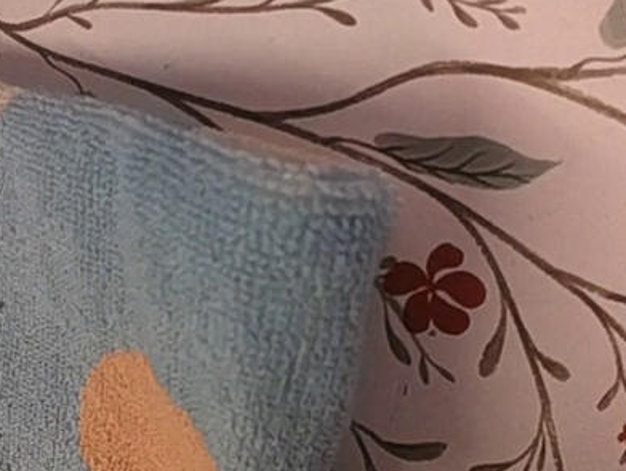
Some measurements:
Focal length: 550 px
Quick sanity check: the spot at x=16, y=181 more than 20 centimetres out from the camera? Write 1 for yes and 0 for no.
0
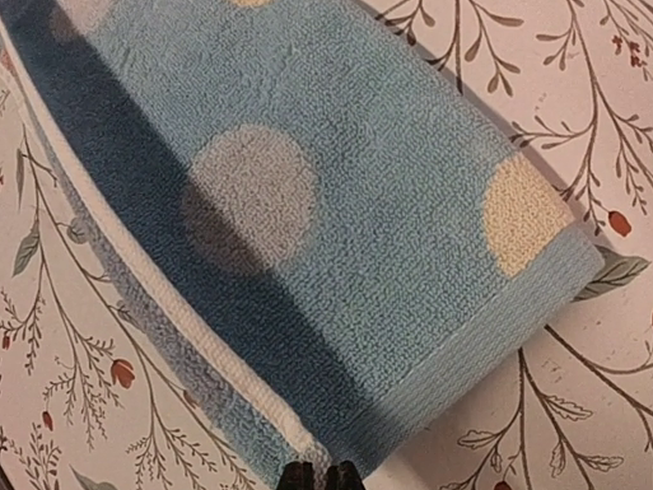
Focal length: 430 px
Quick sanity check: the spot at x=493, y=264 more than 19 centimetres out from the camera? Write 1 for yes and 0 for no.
0
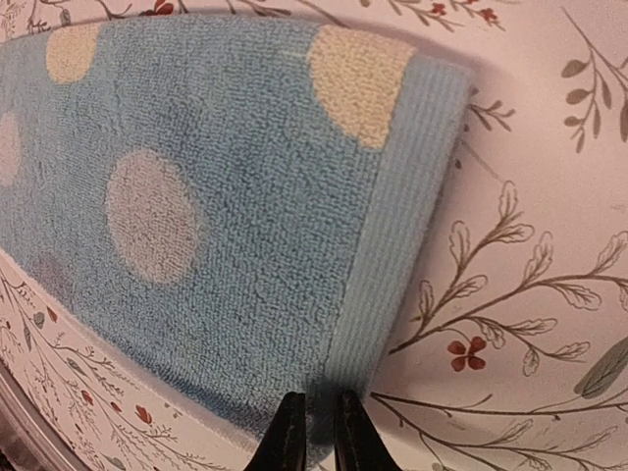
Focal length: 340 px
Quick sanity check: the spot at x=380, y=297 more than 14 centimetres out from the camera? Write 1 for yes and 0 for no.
0
